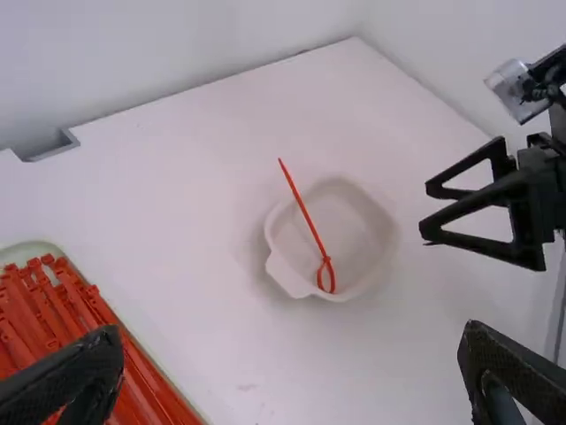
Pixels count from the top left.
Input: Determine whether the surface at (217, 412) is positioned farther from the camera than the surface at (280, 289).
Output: No.
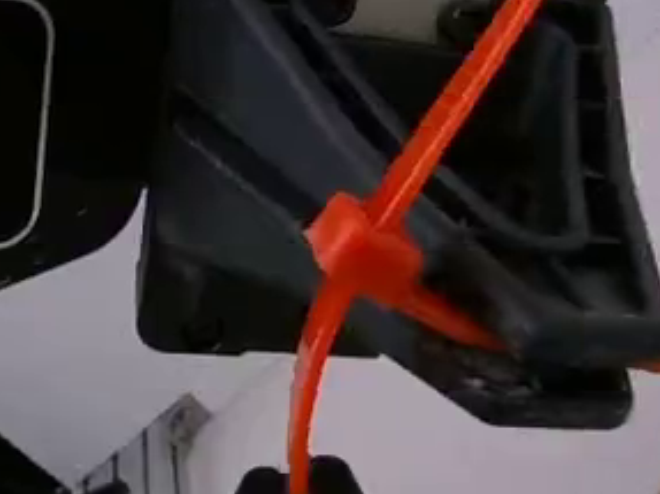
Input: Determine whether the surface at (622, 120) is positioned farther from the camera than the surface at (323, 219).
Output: Yes.
